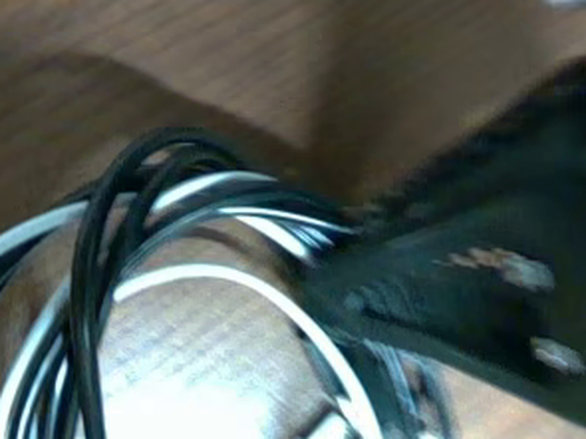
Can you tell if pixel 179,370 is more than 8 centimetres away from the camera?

yes

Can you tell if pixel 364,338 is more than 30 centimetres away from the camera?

no

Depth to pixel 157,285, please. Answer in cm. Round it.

Roughly 17 centimetres.

